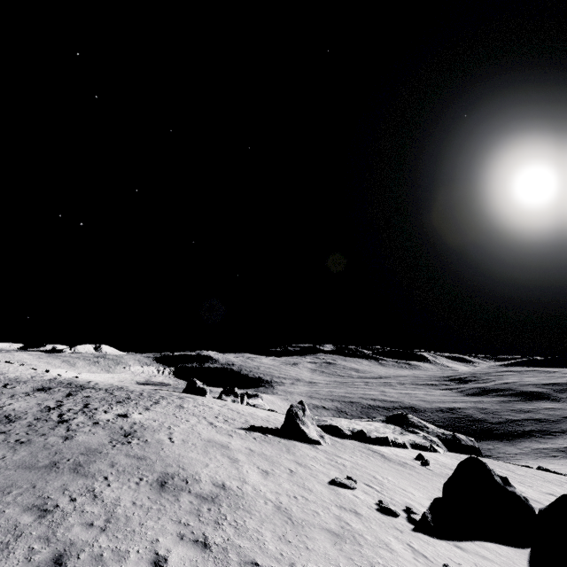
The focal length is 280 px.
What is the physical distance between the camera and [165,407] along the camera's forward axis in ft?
73.4

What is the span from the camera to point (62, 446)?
11.9 meters

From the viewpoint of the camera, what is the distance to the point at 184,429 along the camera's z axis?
53.4ft

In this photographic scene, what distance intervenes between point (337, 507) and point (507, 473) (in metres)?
26.1

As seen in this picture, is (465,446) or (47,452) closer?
(47,452)

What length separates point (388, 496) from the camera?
12773mm

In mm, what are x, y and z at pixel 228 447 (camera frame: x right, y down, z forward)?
(-2780, 8251, 14234)

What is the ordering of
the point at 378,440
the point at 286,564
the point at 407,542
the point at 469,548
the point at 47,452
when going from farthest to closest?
the point at 378,440
the point at 47,452
the point at 469,548
the point at 407,542
the point at 286,564

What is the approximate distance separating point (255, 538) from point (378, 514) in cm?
559

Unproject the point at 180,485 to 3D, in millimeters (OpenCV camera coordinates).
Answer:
(-3422, 6711, 9398)

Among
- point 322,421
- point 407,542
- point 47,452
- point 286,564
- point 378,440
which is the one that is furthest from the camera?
point 322,421

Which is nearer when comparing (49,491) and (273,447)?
(49,491)

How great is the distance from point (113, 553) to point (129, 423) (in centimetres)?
1161

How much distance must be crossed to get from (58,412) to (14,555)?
51.7 feet

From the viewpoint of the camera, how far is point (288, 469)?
42.5ft

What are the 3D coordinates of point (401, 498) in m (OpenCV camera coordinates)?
(5.44, 9.88, 13.03)

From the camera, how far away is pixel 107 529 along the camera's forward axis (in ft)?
22.4

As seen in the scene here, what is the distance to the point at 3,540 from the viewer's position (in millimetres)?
6137

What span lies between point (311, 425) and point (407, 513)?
11547 millimetres

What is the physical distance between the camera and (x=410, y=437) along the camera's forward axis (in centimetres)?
3350

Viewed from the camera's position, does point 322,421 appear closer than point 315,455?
No

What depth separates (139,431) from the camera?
14773mm

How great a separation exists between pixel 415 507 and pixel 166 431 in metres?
12.6
